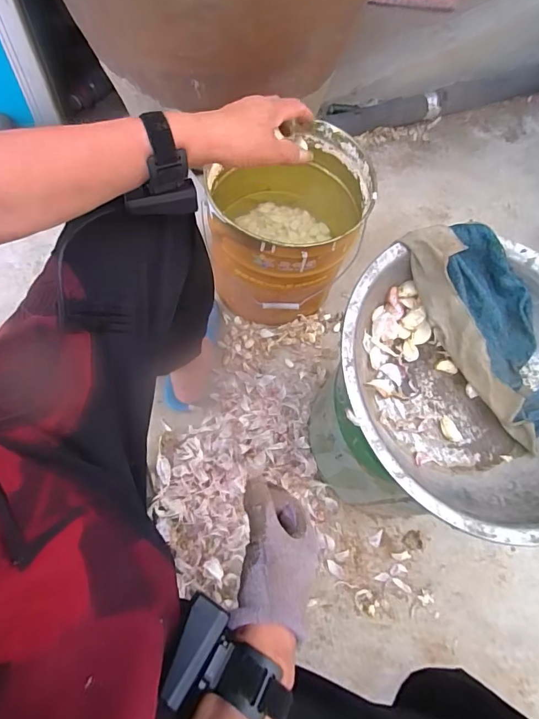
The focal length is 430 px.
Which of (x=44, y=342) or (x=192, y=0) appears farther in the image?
(x=192, y=0)

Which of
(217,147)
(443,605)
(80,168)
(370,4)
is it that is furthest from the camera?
(370,4)

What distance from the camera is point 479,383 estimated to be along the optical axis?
0.575 metres

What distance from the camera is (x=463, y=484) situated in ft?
1.810

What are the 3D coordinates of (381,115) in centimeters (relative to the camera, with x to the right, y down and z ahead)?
(32.4, -72.7, 120.2)

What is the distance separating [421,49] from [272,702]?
4.889ft

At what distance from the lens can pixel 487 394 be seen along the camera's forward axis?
570mm

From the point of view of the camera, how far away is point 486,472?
1.876 ft

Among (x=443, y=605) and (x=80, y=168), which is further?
(x=443, y=605)

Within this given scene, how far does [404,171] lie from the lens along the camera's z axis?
1228 mm

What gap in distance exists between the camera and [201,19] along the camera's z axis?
0.634 meters

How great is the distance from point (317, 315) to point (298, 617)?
28.22 inches

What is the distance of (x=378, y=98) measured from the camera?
1.285 metres

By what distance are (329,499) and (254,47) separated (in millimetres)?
843

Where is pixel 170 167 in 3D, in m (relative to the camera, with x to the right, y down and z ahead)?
(-0.090, -0.176, 0.364)

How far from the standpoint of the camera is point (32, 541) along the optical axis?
0.266m

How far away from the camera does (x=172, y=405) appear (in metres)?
0.902

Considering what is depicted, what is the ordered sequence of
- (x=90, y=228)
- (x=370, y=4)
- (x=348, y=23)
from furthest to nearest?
(x=370, y=4) → (x=348, y=23) → (x=90, y=228)

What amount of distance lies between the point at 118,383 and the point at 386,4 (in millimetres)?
1528

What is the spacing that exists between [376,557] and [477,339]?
19.73 inches

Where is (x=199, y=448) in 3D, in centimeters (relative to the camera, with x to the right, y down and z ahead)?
(-14.2, 16.4, 87.9)

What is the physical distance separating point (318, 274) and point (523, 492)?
1.467ft

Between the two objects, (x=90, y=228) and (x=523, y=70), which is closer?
(x=90, y=228)
